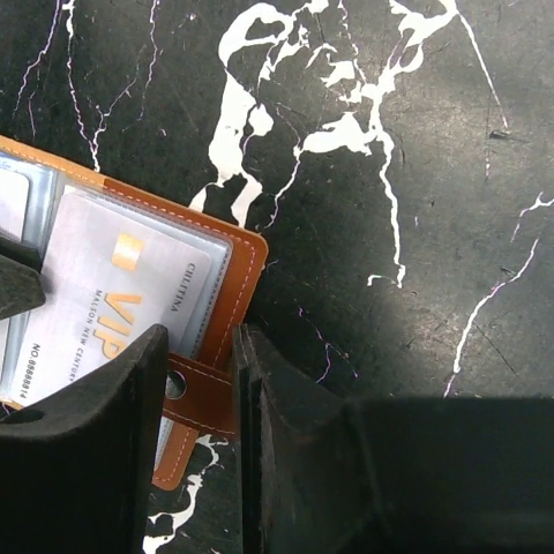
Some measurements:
> Should someone behind the camera, looking the same way, grab the silver VIP card located at x=119, y=277 with their left or right hand if they want to reach across their body?
Options: left | right
right
> In a per-half count of items, which half's total, left or right, does the silver VIP card located at x=119, y=277 not add to?
Options: right | left
right
